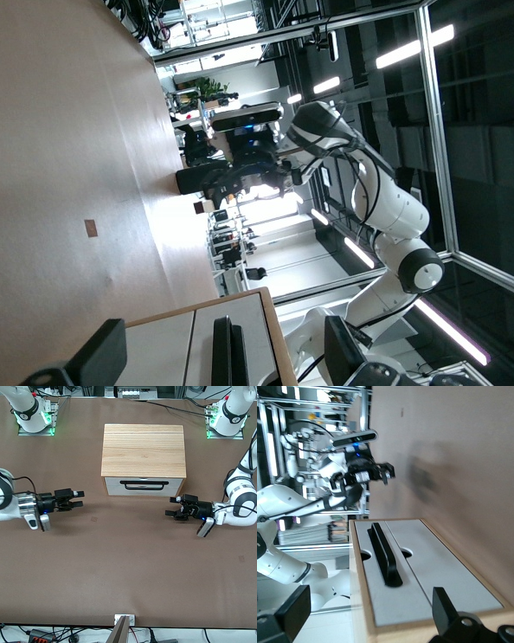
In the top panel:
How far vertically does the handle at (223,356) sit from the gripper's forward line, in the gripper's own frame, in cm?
8.0 centimeters down relative to the gripper axis.
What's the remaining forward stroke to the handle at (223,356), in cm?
Close to 10.5 centimeters.
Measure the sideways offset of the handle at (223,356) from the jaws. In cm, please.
1.1 centimeters to the left to line up with the handle at (223,356).
